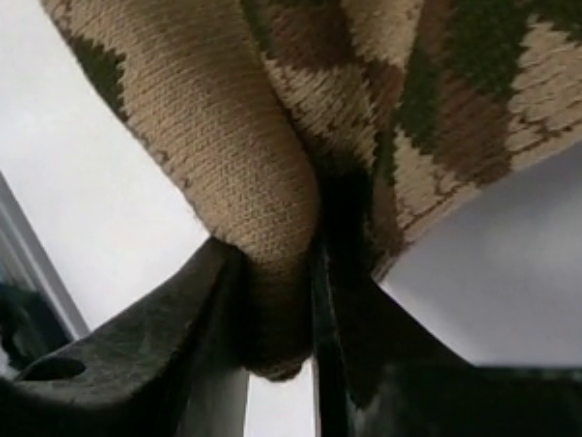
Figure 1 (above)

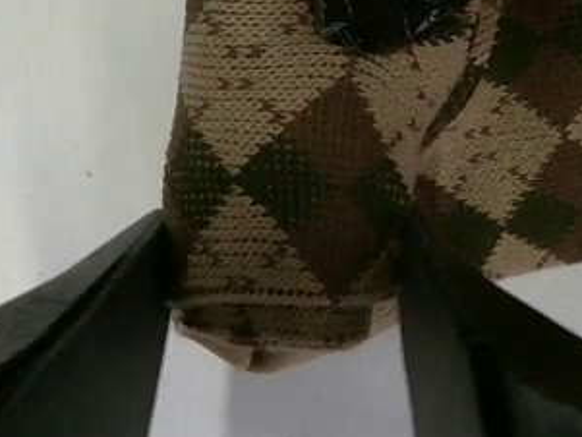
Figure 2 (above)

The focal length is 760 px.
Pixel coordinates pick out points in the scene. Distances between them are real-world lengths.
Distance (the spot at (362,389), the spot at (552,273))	2.1 inches
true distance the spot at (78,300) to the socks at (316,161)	1.9 inches
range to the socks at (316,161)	5.1 inches
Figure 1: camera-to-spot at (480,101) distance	3.6 inches
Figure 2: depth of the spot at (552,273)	6.6 inches
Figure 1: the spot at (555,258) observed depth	5.0 inches
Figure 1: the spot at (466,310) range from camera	6.0 inches
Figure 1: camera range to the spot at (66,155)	9.8 inches
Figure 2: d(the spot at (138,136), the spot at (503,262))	3.3 inches
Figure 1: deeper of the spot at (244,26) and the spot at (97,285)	The spot at (97,285)
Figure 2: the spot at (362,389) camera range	7.5 inches
